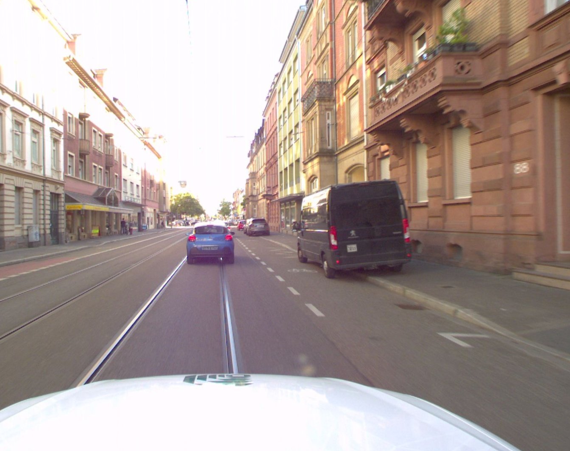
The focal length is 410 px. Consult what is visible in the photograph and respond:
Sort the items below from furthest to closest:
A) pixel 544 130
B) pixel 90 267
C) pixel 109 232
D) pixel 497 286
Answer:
pixel 109 232 > pixel 90 267 > pixel 544 130 > pixel 497 286

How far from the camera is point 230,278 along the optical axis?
10520mm

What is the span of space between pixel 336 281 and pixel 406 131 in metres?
5.55

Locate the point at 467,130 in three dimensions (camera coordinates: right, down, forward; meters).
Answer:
(4.85, -2.61, 12.48)

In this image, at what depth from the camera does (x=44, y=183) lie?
78.5ft

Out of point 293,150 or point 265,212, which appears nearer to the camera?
point 293,150

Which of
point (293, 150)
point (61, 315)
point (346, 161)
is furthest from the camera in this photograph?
point (293, 150)

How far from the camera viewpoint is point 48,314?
621cm

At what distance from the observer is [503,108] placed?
10650 millimetres

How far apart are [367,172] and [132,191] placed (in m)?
40.1

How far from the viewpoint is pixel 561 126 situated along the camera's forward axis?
9998 mm

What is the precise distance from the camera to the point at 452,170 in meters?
13.1

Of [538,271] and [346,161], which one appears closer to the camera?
[538,271]

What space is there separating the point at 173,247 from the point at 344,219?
47.0 feet

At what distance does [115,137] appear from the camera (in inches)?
1667

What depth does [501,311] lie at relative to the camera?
7.19 metres

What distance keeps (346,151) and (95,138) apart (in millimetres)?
24837

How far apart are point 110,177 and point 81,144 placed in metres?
9.75

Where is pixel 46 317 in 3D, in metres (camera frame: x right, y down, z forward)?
(-3.82, 1.46, 6.00)

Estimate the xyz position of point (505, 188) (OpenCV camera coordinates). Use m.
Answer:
(4.96, -0.87, 10.69)

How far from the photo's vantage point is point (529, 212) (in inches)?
400

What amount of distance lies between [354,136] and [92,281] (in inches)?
621

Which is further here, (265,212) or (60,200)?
(265,212)
